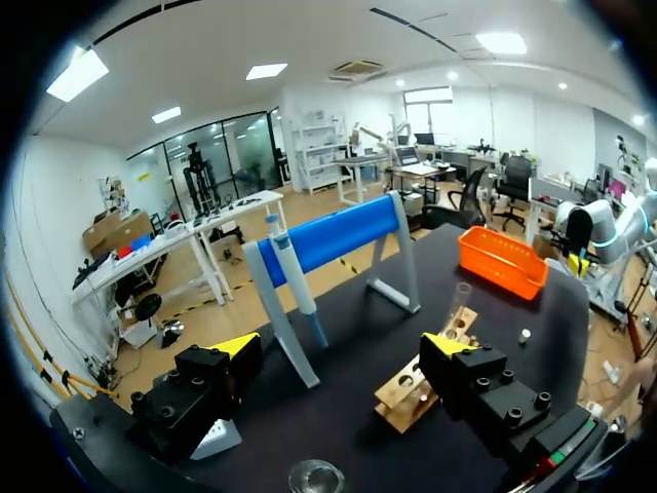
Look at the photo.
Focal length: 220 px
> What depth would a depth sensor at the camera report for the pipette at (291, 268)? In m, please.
0.28 metres
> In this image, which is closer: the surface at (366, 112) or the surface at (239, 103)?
the surface at (239, 103)
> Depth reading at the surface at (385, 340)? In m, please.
0.43 metres
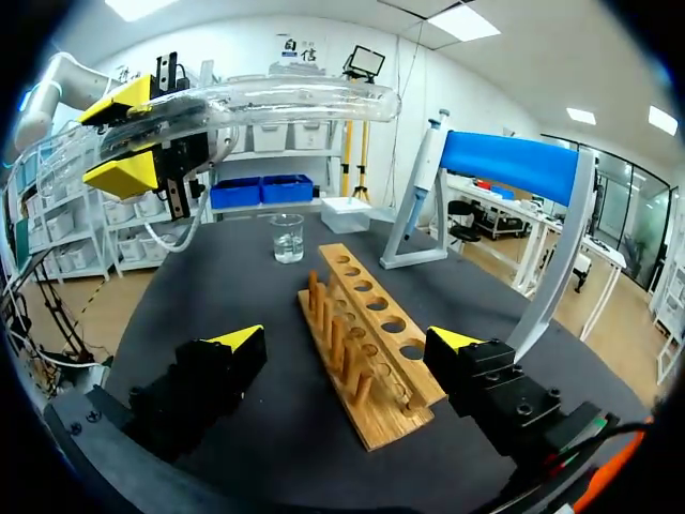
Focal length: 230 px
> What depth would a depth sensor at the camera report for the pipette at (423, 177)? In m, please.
0.32 metres
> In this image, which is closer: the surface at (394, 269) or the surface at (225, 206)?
the surface at (394, 269)
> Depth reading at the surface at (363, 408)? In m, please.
0.17 metres
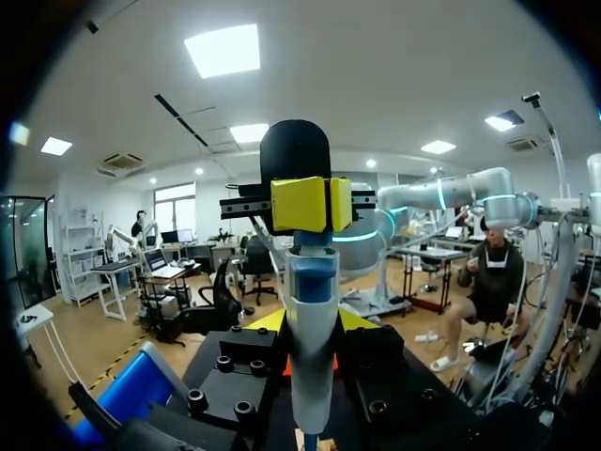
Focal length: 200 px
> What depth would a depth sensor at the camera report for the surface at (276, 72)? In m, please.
1.45 metres
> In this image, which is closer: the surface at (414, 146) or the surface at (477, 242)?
the surface at (477, 242)
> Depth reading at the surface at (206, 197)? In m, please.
4.91 metres
